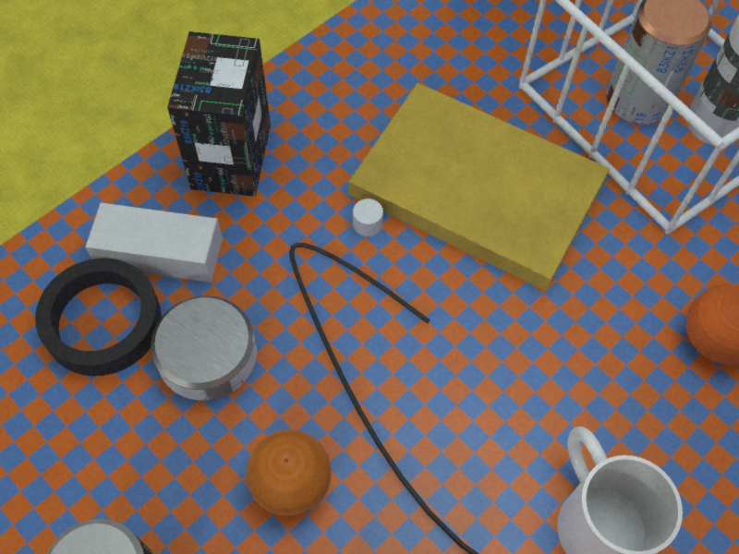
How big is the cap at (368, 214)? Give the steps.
Actual span: about 3.4 cm
Edge pixels: (368, 198), (368, 235)
Span in pixels = 235 - 198 = 37 px
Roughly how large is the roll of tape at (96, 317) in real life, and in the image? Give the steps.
Actual span: about 10.0 cm
Edge pixels: (43, 344), (153, 290)
Span in pixels = sqrt((153 - 43)^2 + (344 - 290)^2) = 123 px
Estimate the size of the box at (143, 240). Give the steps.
Actual span: about 11.2 cm
Edge pixels: (90, 233), (218, 251)
Span in pixels = sqrt((218 - 90)^2 + (251 - 233)^2) = 129 px
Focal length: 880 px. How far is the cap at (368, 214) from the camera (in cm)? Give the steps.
Distance = focal length * actual span / span in pixels = 880 * 3.4 / 37 = 80.9 cm
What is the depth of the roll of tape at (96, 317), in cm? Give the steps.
Distance = focal length * actual span / span in pixels = 880 * 10.0 / 123 = 71.5 cm
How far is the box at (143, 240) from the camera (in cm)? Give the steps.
Distance = focal length * actual span / span in pixels = 880 * 11.2 / 129 = 76.4 cm
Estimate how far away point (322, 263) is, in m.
0.807
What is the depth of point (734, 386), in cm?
75.8
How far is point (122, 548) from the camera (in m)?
0.567
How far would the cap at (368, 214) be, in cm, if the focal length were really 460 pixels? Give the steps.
Distance = focal length * actual span / span in pixels = 460 * 3.4 / 37 = 42.3 cm
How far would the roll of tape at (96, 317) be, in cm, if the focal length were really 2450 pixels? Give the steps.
Distance = focal length * actual span / span in pixels = 2450 * 10.0 / 123 = 199.2 cm
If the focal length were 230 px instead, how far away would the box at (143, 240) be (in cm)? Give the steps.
Distance = focal length * actual span / span in pixels = 230 * 11.2 / 129 = 20.0 cm
